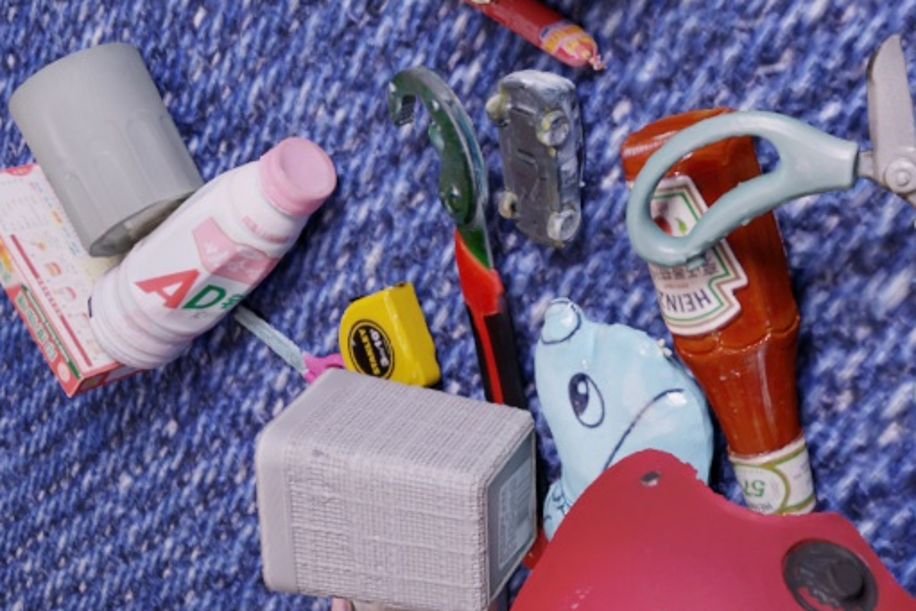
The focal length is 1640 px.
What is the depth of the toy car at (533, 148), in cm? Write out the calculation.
Endpoints: (527, 70), (550, 248)
Actual span ≈ 8.6 cm
Apparent span = √((550 − 527)² + (248 − 70)²) = 179 px
Distance = focal length × actual span ÷ apparent span = 1640 × 8.6 ÷ 179 = 78.8 cm
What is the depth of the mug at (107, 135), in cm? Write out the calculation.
Endpoints: (60, 58), (151, 230)
Actual span ≈ 11.8 cm
Apparent span = √((151 − 60)² + (230 − 58)²) = 195 px
Distance = focal length × actual span ÷ apparent span = 1640 × 11.8 ÷ 195 = 99.2 cm
